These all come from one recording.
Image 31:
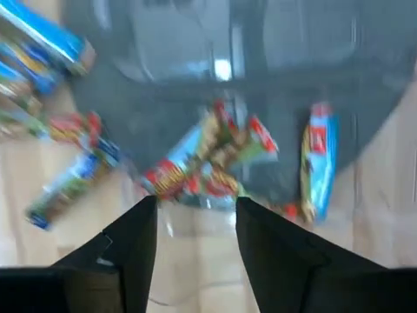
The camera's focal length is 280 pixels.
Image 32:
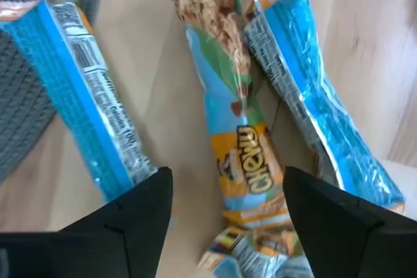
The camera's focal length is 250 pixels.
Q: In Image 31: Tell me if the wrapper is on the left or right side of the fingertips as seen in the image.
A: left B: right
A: B
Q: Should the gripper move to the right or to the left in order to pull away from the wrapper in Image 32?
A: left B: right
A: B
